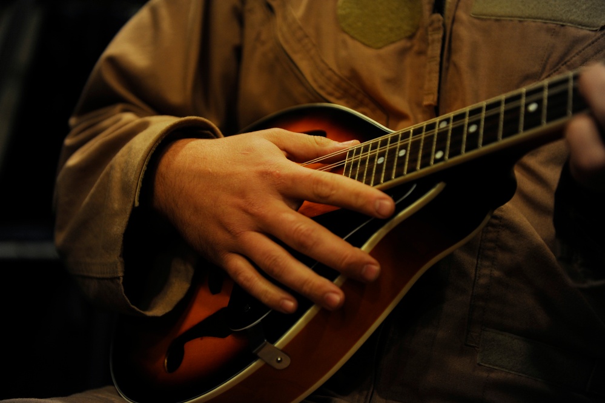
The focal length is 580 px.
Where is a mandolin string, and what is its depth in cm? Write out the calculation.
Position in the image: (432, 131)
Edge pixels: (303, 165), (575, 85)
Size in pixels = sqrt((575 - 303)^2 + (165 - 85)^2) = 284 px
Actual size: about 19.2 cm
Depth = focal length * actual size / size in pixels = 580 * 19.2 / 284 = 39.2 cm
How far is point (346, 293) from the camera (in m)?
0.445
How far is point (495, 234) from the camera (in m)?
0.500
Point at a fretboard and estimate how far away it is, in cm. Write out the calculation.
Position in the image: (467, 133)
Edge pixels: (343, 173), (579, 95)
Size in pixels = sqrt((579 - 343)^2 + (173 - 95)^2) = 249 px
Actual size: about 16.7 cm
Depth = focal length * actual size / size in pixels = 580 * 16.7 / 249 = 38.9 cm
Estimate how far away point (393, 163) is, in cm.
42.7
